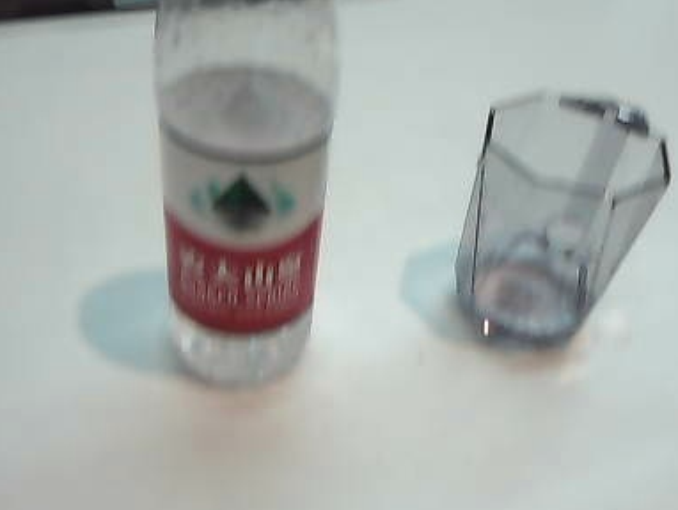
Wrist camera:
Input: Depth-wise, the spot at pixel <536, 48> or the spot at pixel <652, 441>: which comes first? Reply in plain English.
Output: Of the spot at pixel <536, 48> and the spot at pixel <652, 441>, the lower depth value goes to the spot at pixel <652, 441>.
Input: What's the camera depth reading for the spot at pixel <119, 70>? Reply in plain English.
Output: Looking through the camera, the spot at pixel <119, 70> is about 0.56 m away.
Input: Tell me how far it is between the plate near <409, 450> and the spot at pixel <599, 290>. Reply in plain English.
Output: This image doesn't seem to have a plate in it.
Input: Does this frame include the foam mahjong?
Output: No
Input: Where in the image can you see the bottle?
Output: <245, 176>
